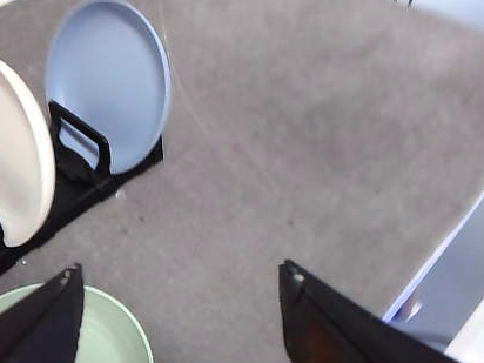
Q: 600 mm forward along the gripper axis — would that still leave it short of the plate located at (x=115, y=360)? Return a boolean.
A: False
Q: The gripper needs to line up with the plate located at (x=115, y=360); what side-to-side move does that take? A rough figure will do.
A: Left by 0.06 m.
